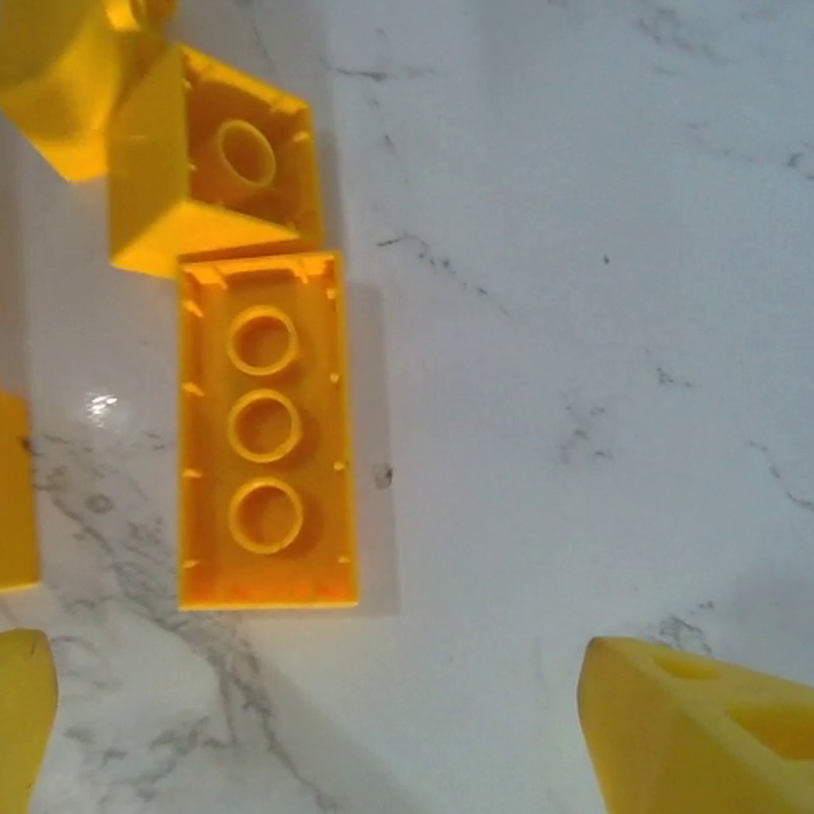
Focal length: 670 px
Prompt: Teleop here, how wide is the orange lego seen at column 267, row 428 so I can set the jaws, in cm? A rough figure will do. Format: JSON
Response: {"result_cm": 3}

